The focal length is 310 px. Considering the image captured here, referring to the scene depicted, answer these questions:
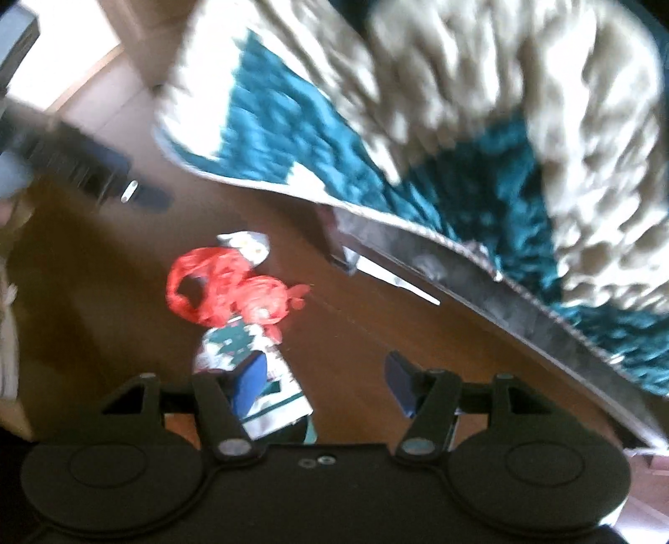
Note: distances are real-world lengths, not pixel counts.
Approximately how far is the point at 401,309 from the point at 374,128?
26.4 centimetres

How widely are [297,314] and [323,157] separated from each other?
0.242 meters

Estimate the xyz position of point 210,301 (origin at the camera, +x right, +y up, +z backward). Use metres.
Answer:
(-0.144, -0.021, -0.355)

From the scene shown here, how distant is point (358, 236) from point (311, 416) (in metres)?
0.220

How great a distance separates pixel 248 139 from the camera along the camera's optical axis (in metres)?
0.203

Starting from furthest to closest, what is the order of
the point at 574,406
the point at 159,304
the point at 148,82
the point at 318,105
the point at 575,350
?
1. the point at 148,82
2. the point at 159,304
3. the point at 574,406
4. the point at 575,350
5. the point at 318,105

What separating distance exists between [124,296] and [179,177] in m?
0.253

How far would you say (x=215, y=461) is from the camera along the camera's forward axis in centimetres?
5.1

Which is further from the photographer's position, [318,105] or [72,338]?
[72,338]

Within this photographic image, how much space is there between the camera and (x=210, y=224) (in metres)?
0.478

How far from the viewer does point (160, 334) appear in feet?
1.369

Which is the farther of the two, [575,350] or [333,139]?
[575,350]

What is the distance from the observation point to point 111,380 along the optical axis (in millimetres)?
399

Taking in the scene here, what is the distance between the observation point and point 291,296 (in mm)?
414

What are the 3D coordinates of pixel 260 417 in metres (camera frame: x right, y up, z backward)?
(-0.083, -0.159, -0.339)

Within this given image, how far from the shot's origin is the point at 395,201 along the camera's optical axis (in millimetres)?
210

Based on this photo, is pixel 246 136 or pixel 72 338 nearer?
pixel 246 136

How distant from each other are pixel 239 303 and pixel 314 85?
0.274 m

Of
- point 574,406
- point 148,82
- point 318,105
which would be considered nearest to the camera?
point 318,105

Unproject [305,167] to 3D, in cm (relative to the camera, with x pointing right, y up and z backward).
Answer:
(-1.8, 8.6, -21.8)

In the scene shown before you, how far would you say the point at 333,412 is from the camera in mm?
353

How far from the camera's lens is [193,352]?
40.0cm

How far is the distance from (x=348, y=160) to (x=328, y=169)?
0.020 metres
